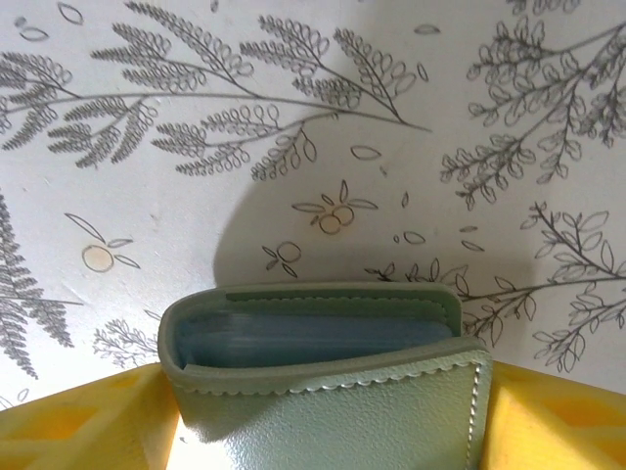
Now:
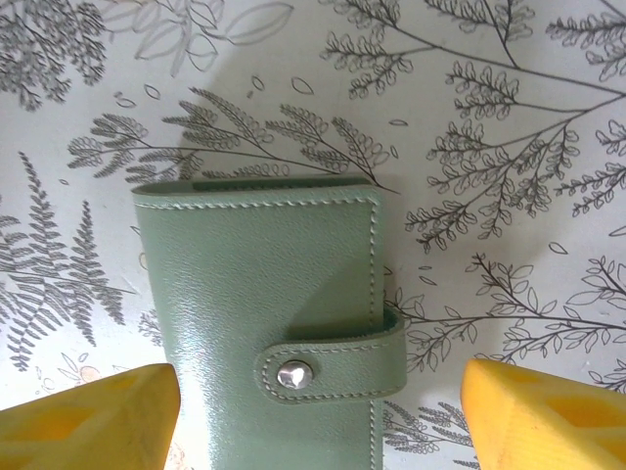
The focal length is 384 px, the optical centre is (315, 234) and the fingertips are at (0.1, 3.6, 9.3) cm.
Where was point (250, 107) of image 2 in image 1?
[217, 25]
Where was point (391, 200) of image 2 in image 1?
[420, 142]
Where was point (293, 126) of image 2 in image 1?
[280, 48]
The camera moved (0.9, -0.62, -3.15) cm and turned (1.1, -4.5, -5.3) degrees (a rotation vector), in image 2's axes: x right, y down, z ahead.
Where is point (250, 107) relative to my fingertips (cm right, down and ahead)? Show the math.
Match in image 1: (217, 25)
Lens distortion: small
Corrected for the turn = (217, 25) rotated by (-1.1, 4.5, 5.3) degrees = (268, 31)
Shift in y = 31 − 107 = -76 px
Pixels from centre = 31 − 234 = -203 px
Depth = (focal length × move down − pixels from centre × move ahead) ÷ shift = (384 × (-0.62) − (-203) × (-3.15)) ÷ (-76) = (-238.08 − 639.45) ÷ (-76) = -877.53 ÷ (-76) = 11.5 cm
Right of the camera = (x − centre x) × depth ÷ focal length = (250 − 315) × 11.5 ÷ 384 = -1.9 cm
Down from the camera = (y − centre y) × depth ÷ focal length = (107 − 234) × 11.5 ÷ 384 = -3.8 cm
Offset = (right, down, depth) − fingertips = (-1.9, -3.8, 11.5) − (0.1, 3.6, 9.3) = (-2.0, -7.4, 2.2) cm
Between the fingers? no
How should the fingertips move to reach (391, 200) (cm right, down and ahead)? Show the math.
Match in image 1: (420, 142)
Lens distortion: small
Corrected for the turn = (420, 142) rotated by (-1.1, 4.5, 5.3) degrees = (461, 159)
Shift in x = 461 − 391 = 70 px
Pixels from centre = 461 − 315 = 146 px
Depth = (focal length × move right − pixels from centre × move ahead) ÷ shift = (384 × 0.9 − 146 × (-3.15)) ÷ 70 = (345.6 − (-459.9)) ÷ 70 = 805.5 ÷ 70 = 11.5 cm
Right of the camera = (x − centre x) × depth ÷ focal length = (391 − 315) × 11.5 ÷ 384 = 2.3 cm
Down from the camera = (y − centre y) × depth ÷ focal length = (200 − 234) × 11.5 ÷ 384 = -1.0 cm
Offset = (right, down, depth) − fingertips = (2.3, -1.0, 11.5) − (0.1, 3.6, 9.3) = (2.2, -4.6, 2.2) cm
Between the fingers? no
